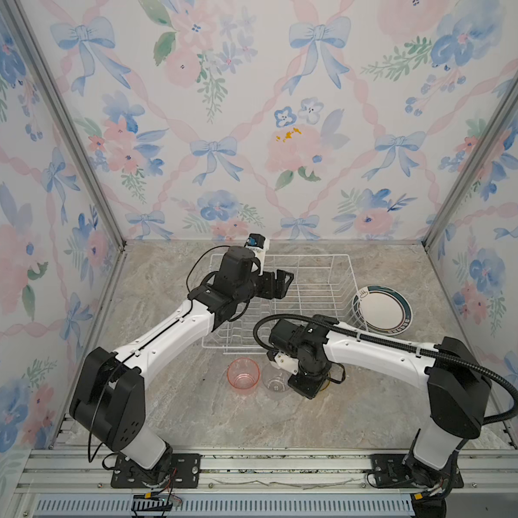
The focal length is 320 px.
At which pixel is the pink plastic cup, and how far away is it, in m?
(243, 373), 0.901 m
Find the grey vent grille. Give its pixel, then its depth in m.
(45, 505), 0.717 m
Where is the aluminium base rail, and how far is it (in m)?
(225, 472), 0.767 m
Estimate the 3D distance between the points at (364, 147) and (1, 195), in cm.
94.1
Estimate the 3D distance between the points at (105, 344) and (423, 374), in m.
0.86
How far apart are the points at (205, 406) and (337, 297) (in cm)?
52.9
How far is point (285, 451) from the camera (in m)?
0.80
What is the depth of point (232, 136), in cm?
95.5
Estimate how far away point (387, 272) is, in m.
1.14
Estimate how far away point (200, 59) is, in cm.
80.2
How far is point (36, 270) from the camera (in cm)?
79.1
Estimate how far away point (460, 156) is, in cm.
99.5
